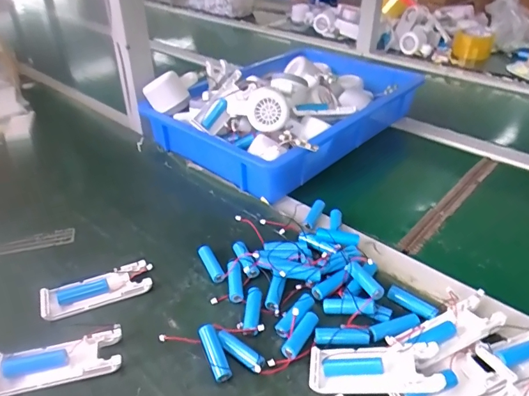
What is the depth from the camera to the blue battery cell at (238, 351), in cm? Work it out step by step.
Edges: (217, 333), (261, 367)
Actual size across the line of sight ≈ 4.9 cm
Size in the image = √((261 − 217)² + (367 − 333)²) = 56 px
Focal length ≈ 420 px
Depth = focal length × actual size / size in the image = 420 × 4.9 / 56 = 36.8 cm
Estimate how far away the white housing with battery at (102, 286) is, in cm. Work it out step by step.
Edges: (40, 311), (152, 279)
Actual size across the line of sight ≈ 12.2 cm
Size in the image = √((152 − 40)² + (311 − 279)²) = 116 px
Depth = focal length × actual size / size in the image = 420 × 12.2 / 116 = 44.2 cm
